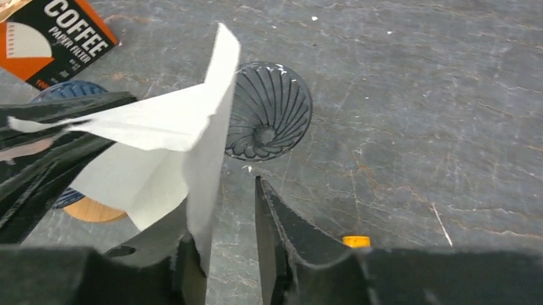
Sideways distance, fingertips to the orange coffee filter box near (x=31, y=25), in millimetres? 251 millimetres to the left.
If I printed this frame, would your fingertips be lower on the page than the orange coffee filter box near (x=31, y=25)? Yes.
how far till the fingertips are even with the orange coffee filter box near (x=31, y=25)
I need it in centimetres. Still 30 centimetres.
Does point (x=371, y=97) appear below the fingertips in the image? No.
